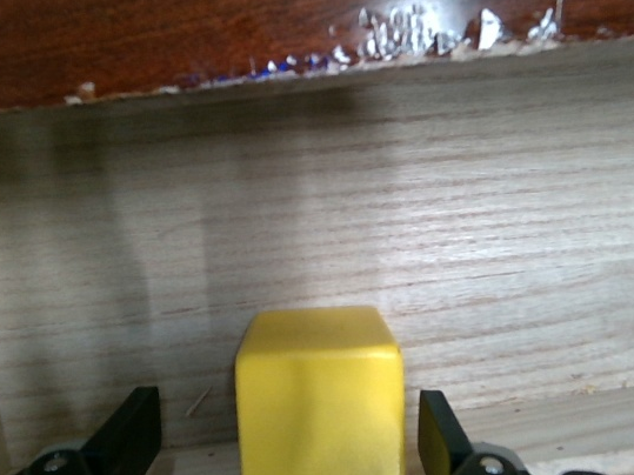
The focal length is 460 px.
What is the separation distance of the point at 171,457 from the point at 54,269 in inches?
3.35

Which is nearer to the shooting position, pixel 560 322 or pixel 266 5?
pixel 266 5

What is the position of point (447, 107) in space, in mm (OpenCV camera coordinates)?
(50, -50, 173)

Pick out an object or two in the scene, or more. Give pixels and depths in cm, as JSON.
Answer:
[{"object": "block", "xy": [319, 406], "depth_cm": 13.6}]

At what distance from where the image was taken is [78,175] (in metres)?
0.170

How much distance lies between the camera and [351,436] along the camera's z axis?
0.138 m

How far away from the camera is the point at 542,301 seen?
0.599ft

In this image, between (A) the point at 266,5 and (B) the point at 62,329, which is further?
(B) the point at 62,329

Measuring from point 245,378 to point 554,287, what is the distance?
0.422 ft

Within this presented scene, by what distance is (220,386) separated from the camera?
180 millimetres

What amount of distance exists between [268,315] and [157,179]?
0.217 feet

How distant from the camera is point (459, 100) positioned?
0.567 feet

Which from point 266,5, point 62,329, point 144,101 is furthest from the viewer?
point 62,329

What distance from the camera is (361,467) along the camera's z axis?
13.8 centimetres

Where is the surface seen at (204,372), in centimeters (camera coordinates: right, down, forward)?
(-4.4, 5.3, 17.9)

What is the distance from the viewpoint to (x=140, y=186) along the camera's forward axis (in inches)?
6.73

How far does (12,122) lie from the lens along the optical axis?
16.7 centimetres

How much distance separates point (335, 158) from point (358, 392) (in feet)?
0.280
